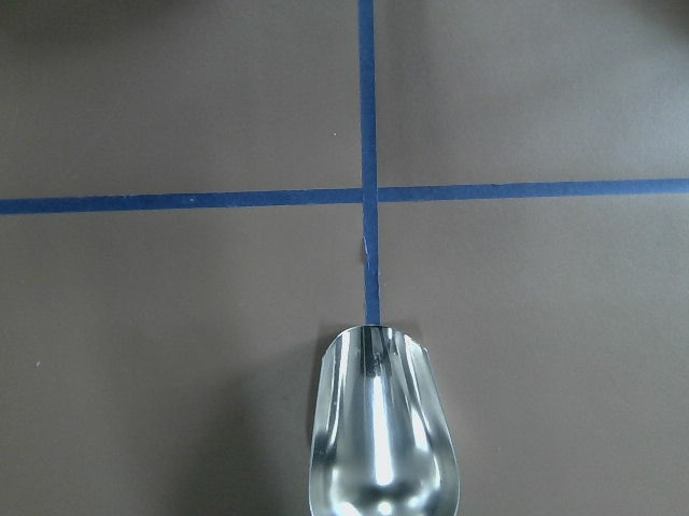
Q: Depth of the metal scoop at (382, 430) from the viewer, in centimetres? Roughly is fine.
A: About 33 centimetres.
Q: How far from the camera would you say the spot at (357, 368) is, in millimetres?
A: About 333 millimetres from the camera.
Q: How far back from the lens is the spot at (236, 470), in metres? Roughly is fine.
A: 0.35 metres.
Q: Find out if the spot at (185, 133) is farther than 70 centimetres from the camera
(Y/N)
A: N
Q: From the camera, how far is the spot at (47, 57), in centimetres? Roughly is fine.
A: The camera is 32 centimetres from the spot at (47, 57).
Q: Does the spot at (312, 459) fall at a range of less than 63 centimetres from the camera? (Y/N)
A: Y
